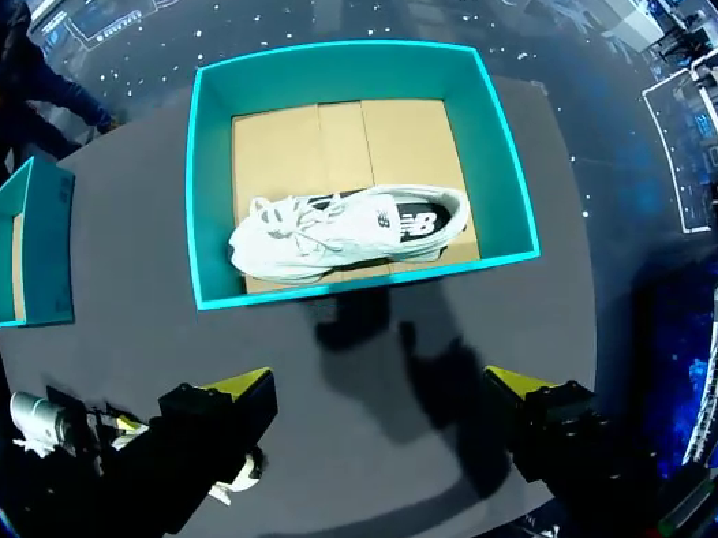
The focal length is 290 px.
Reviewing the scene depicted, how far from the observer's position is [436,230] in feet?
1.182

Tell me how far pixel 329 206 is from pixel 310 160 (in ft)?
0.444

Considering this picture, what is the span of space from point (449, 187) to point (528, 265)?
0.190 metres

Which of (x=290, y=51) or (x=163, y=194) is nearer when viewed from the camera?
(x=290, y=51)

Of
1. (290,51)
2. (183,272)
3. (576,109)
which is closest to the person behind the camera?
(290,51)

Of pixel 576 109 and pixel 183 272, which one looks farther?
pixel 576 109

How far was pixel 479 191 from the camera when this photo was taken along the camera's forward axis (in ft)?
1.257

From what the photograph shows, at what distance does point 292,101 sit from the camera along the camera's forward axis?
38.5 cm

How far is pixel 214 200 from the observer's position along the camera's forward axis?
1.048ft

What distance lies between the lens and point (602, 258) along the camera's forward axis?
108.9 cm

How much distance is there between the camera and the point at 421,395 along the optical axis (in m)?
0.404

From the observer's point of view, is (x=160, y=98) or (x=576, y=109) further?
(x=576, y=109)

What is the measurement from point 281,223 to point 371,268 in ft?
0.467

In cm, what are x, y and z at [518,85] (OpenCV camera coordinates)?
(32.9, -39.3, 45.5)

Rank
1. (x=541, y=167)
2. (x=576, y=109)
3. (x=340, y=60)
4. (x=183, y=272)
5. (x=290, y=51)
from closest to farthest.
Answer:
1. (x=290, y=51)
2. (x=340, y=60)
3. (x=183, y=272)
4. (x=541, y=167)
5. (x=576, y=109)

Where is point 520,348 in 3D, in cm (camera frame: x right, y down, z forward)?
(27.0, 13.6, 42.0)

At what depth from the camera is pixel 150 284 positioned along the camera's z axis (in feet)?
1.244

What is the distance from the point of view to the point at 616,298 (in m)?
1.088

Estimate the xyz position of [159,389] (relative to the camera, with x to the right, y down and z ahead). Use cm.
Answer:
(-34.0, 20.0, 37.1)

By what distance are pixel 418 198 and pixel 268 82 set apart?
0.265 m

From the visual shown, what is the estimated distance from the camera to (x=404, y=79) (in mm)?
362

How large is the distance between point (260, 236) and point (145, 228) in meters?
0.250

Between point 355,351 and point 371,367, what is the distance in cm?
3.5
